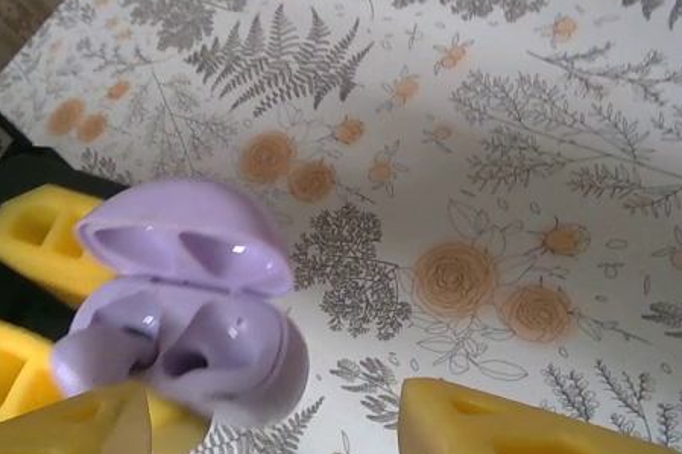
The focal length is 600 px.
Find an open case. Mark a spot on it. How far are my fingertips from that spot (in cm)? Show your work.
Where the fingertips would meet: pixel (274, 407), depth ≈ 9.3 cm
Open case: pixel (189, 304), depth ≈ 11.1 cm
Ahead = object depth - fingertip depth = 11.1 - 9.3 = 1.8 cm
Right of the fingertips ≈ -1.6 cm
Down from the fingertips ≈ -1.3 cm
Straight-line distance = √(ahead² + right² + down²) = √(1.8² + (-1.6)² + (-1.3)²) = 2.7 cm
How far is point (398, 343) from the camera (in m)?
0.292
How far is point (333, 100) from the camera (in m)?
0.388
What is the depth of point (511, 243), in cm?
29.2
